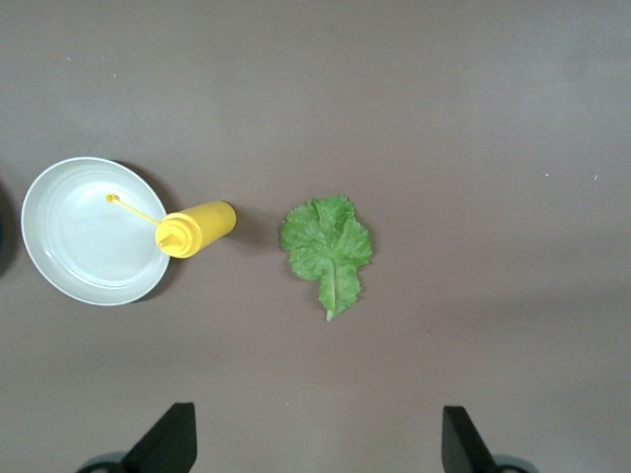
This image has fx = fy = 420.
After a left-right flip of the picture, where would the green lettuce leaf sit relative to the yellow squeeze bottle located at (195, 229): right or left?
Left.

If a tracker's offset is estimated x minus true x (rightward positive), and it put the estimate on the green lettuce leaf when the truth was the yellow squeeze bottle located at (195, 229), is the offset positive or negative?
Positive.

